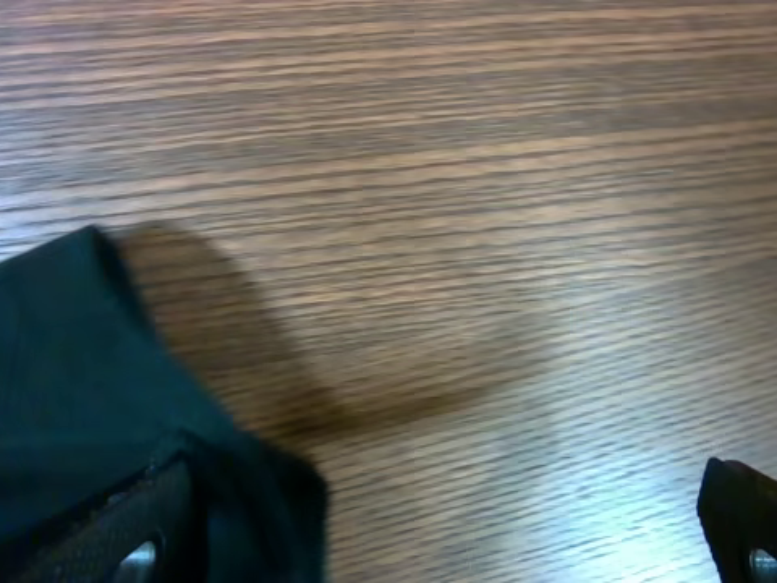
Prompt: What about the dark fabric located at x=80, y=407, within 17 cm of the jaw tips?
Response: Yep.

